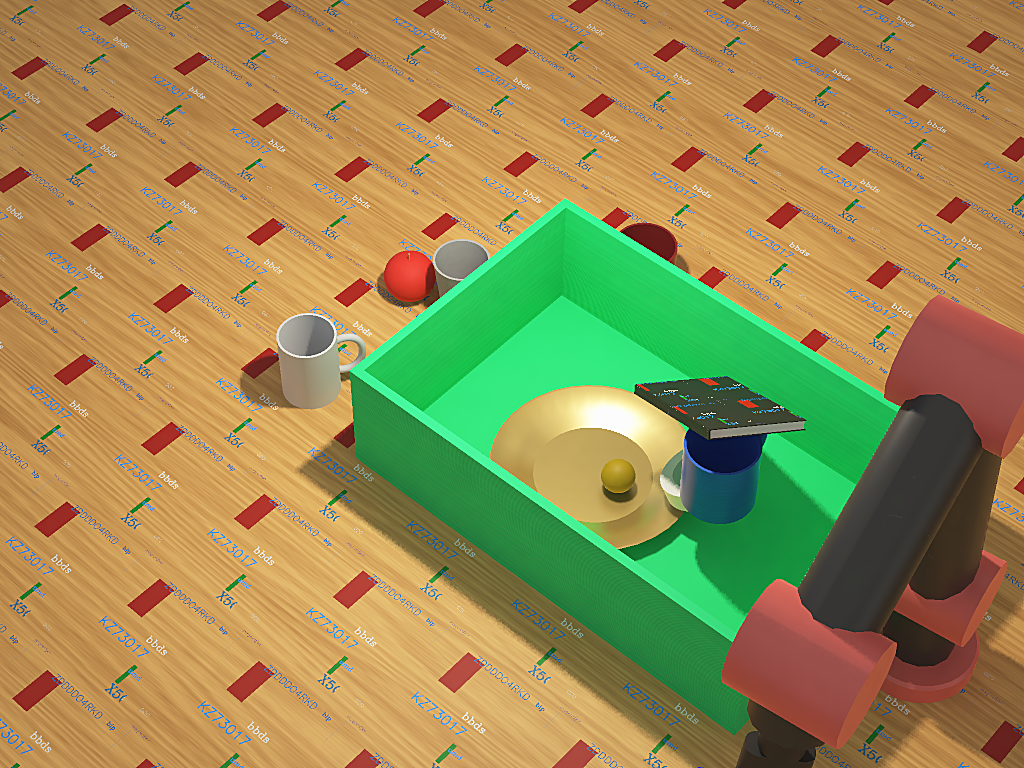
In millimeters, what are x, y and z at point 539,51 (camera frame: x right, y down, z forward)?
(42, -512, 2955)

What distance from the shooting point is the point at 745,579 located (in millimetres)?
2319

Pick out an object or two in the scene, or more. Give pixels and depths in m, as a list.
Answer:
- plate (578, 449): 2.441 m
- mug (716, 488): 2.210 m

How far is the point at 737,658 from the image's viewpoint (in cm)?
168.7

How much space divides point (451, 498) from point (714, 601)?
0.339 metres

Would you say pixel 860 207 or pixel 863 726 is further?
pixel 860 207

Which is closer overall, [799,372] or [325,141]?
[799,372]

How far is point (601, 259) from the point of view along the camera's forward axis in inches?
98.67

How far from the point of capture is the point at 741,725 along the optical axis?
2184 mm

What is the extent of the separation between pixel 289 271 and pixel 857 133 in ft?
2.852

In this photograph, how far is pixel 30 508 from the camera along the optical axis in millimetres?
2378

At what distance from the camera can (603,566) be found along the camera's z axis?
216.1cm

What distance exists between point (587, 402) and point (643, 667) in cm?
39.3

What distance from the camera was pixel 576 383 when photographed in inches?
99.11

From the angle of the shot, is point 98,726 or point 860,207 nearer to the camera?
point 98,726

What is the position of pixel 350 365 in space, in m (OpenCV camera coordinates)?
(-0.210, -0.024, 2.497)

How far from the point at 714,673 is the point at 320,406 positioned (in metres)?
0.660

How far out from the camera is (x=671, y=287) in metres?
2.437
